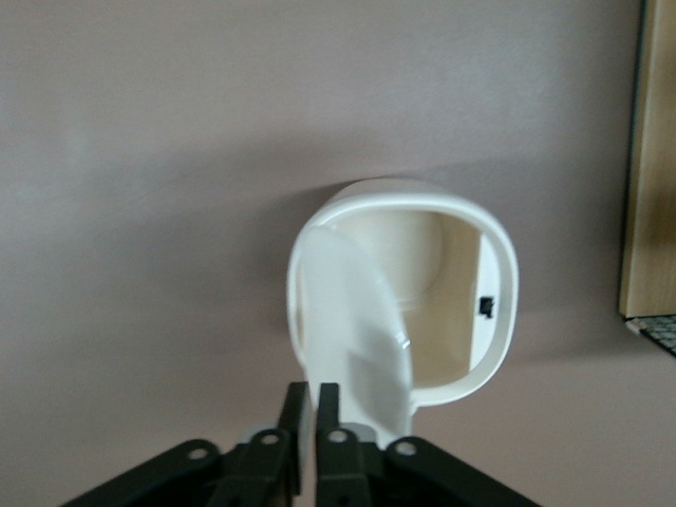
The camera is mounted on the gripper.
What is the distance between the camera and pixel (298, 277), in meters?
0.233
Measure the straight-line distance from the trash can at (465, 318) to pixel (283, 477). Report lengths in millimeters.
180
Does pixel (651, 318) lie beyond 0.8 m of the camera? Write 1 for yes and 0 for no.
0
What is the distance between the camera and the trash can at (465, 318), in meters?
0.257
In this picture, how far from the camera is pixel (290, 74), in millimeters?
327
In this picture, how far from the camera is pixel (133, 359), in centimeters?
40.9
